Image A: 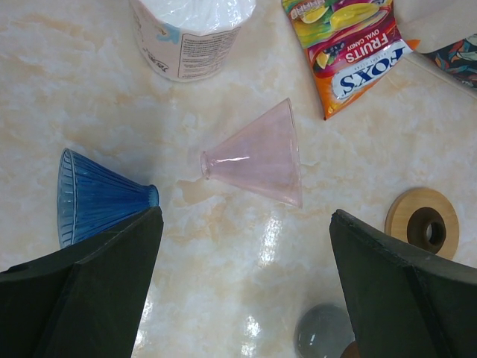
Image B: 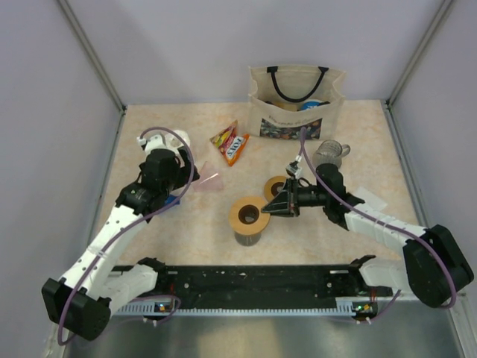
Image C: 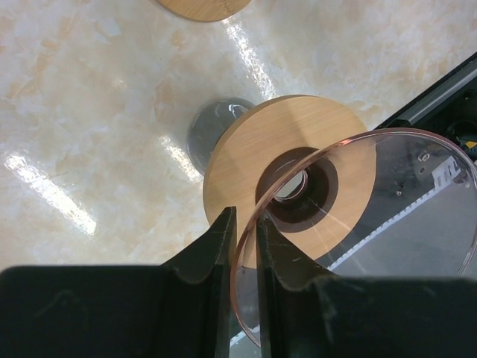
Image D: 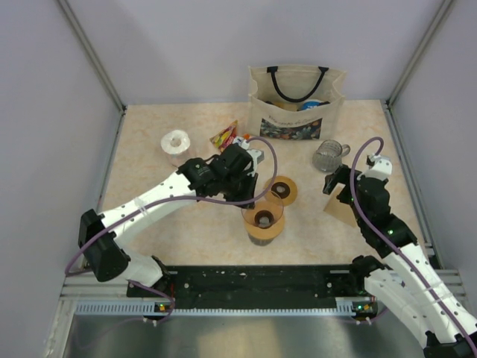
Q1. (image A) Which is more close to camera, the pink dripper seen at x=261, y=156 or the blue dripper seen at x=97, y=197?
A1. the blue dripper

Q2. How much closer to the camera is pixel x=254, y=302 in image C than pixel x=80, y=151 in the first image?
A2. 15.0 centimetres

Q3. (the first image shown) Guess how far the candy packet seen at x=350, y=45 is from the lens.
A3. around 32.6 centimetres

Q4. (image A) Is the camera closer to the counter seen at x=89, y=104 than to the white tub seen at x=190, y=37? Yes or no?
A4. no

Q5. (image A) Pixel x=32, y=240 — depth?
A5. around 28.1 centimetres

